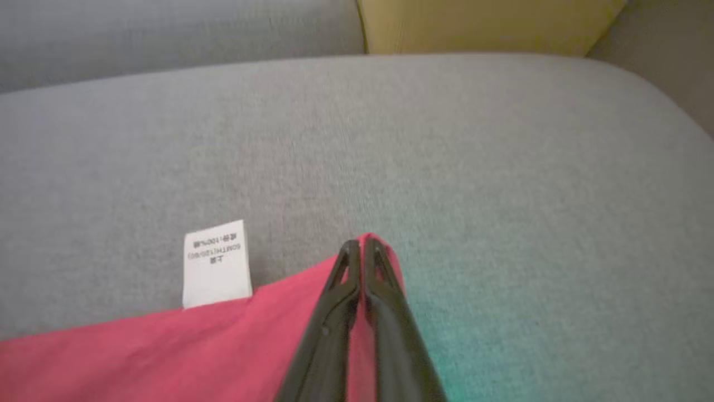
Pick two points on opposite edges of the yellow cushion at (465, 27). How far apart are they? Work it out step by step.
Real size ≈ 30.6 cm
Edges: (363, 27), (607, 27)
Size in pixels = 607 − 363 = 244 px
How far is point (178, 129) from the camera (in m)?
0.17
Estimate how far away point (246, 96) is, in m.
0.19
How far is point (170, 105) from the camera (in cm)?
18.5
